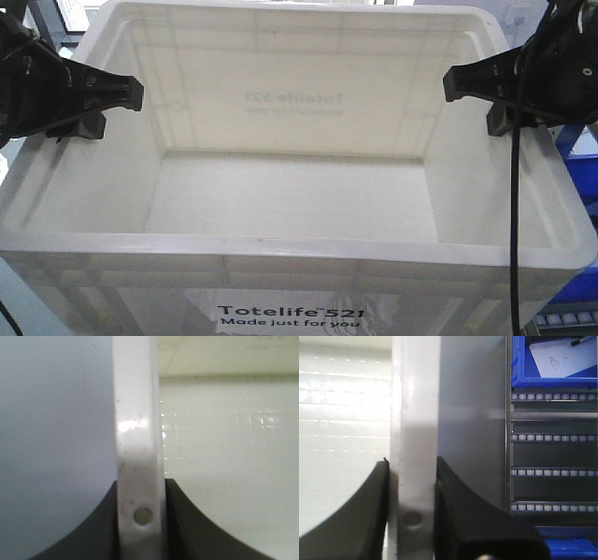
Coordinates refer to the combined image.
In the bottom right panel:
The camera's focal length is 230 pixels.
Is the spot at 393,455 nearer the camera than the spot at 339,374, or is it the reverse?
spot at 393,455

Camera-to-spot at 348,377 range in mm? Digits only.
289

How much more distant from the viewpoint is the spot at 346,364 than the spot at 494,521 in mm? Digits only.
226

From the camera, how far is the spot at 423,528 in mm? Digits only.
92

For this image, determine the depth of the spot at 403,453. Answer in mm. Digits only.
91

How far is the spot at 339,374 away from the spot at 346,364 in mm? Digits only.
14

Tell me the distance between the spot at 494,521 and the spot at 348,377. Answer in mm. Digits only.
283

